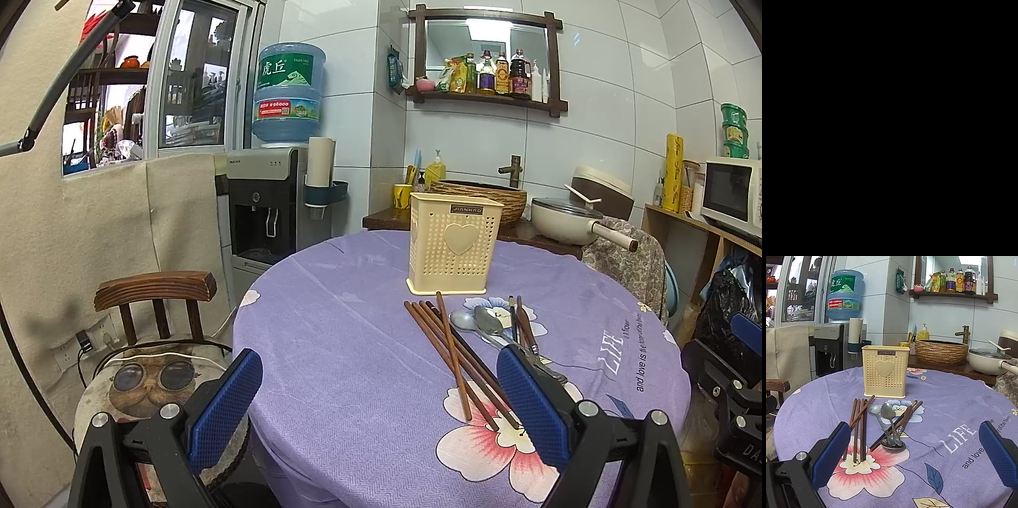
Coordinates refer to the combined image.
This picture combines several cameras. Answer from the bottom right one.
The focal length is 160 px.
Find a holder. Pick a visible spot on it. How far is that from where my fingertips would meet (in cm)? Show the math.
Where the fingertips would meet: at (914, 420), depth ≈ 12.9 cm
Holder: at (885, 370), depth ≈ 47.0 cm
Ahead = object depth − fingertip depth = 47.0 − 12.9 = 34.1 cm
Right of the fingertips ≈ -8.4 cm
Down from the fingertips ≈ -5.2 cm
Total distance = √(ahead² + right² + down²) = √(34.1² + (-8.4)² + (-5.2)²) = 35.5 cm
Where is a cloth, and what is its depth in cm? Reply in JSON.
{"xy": [939, 395], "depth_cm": 53.2}
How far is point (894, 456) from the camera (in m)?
0.253
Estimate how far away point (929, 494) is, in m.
0.179
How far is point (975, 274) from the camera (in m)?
1.020
